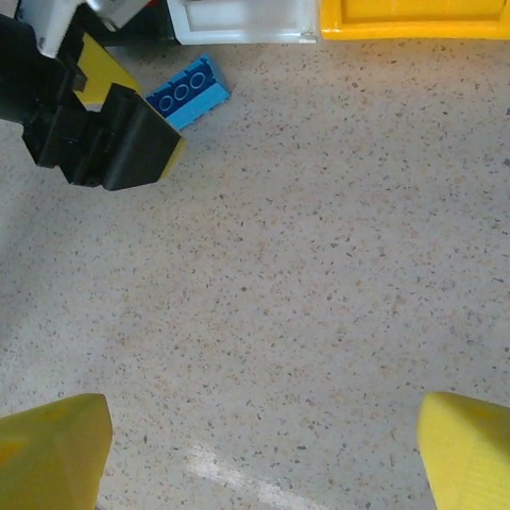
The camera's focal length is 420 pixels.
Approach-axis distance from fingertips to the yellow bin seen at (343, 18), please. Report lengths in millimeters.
230 mm
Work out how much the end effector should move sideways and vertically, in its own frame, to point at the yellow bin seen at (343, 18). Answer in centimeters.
5.2 cm right, 9.3 cm up
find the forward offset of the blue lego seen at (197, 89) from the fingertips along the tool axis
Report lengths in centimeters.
27.8 cm
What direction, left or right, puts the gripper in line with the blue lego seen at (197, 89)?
left
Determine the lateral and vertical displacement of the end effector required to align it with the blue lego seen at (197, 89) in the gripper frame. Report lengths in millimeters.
49 mm left, 48 mm up
